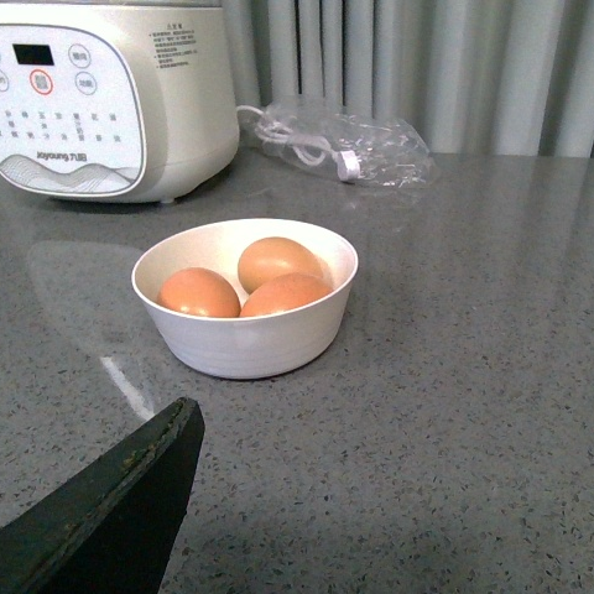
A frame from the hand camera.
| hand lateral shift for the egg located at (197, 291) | left by 8.8cm |
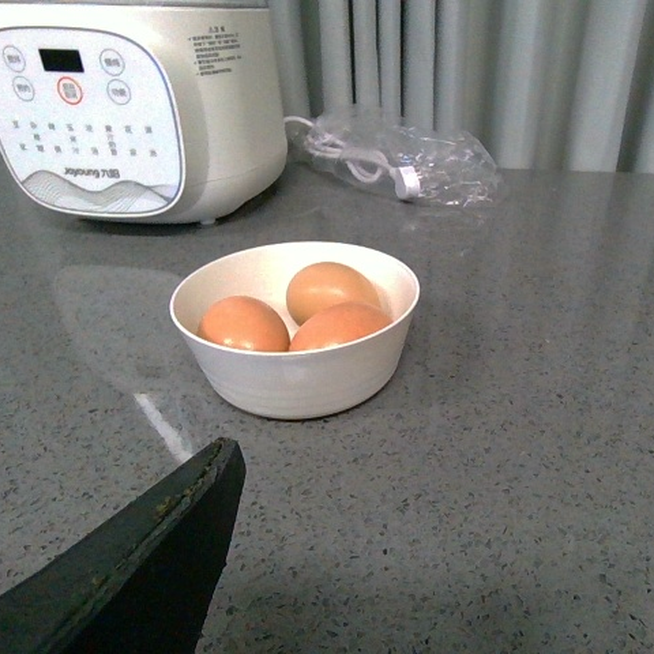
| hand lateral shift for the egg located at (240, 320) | left by 8.6cm |
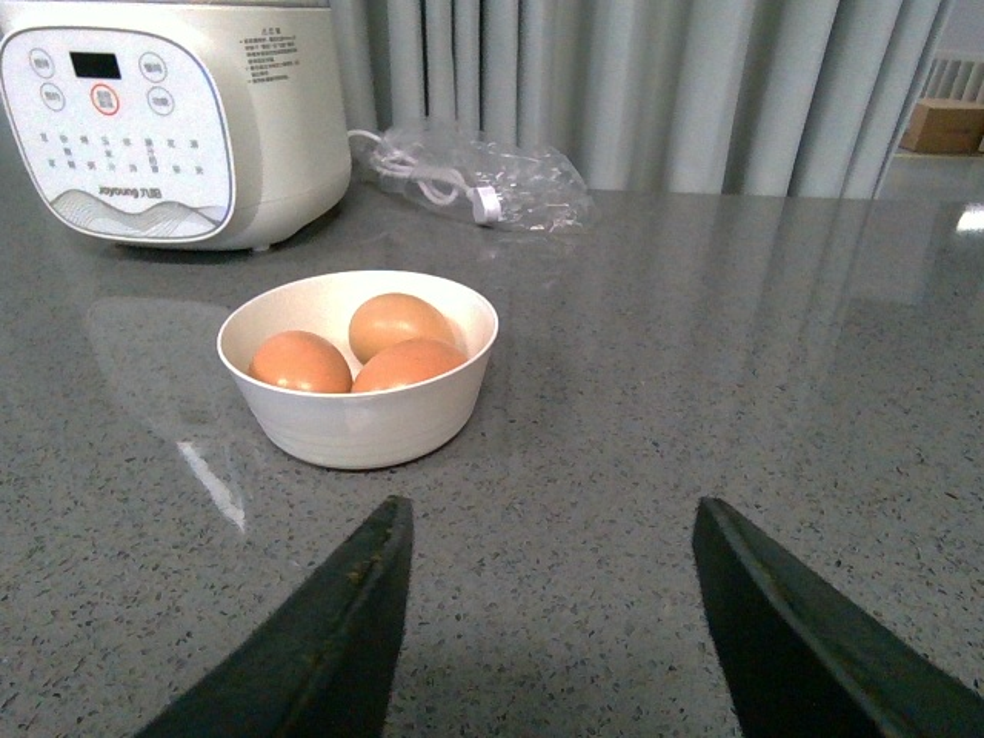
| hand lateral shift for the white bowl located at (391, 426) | left by 4.7cm |
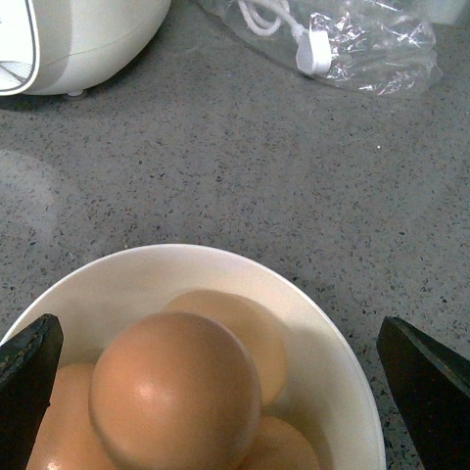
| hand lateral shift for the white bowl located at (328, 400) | right by 4.0cm |
